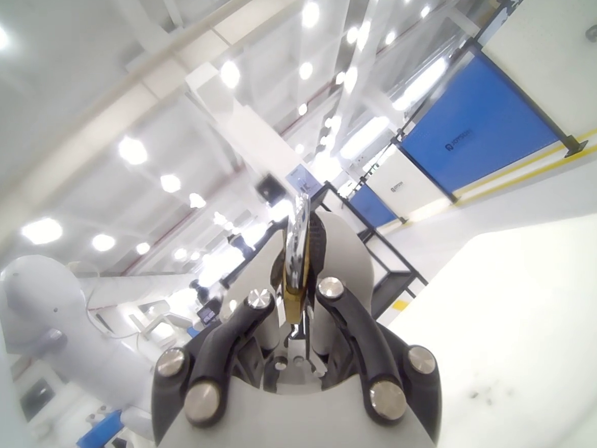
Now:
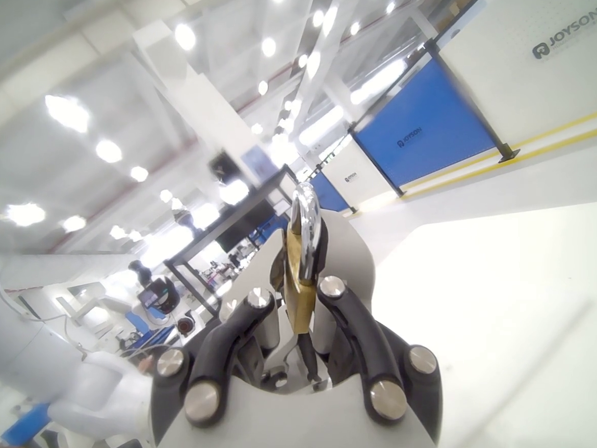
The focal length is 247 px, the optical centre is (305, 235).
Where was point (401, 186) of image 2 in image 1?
[455, 192]
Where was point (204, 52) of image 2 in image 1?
[247, 85]
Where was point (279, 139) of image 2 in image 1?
[322, 156]
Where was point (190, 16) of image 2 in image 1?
[233, 54]
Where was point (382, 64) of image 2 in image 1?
[422, 69]
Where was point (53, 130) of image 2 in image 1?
[125, 168]
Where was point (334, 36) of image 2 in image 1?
[369, 49]
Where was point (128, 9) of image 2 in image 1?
[180, 56]
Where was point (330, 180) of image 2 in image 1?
[375, 192]
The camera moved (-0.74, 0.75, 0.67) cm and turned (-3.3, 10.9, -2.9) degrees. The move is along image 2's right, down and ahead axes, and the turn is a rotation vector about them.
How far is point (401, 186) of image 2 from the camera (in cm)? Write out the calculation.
In image 1: (455, 192)
Lens distortion: small
Corrected for the turn = (455, 192) rotated by (3.3, -10.9, 2.9) degrees = (400, 188)
Shift in y = 188 - 186 = 2 px, too small to triangulate
Depth ≈ 319.9 cm
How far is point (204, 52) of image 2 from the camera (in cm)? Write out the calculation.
In image 1: (247, 85)
Lens distortion: too large to triangulate
Depth ≈ 353.9 cm
